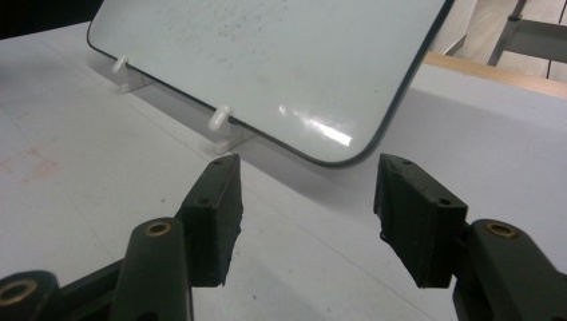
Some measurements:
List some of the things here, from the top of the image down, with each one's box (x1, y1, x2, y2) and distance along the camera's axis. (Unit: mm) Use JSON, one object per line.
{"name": "white glass board", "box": [88, 0, 452, 166], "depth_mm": 203}
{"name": "white plastic stand", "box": [112, 55, 152, 92], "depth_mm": 327}
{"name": "white plastic stand", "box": [209, 106, 254, 155], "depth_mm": 242}

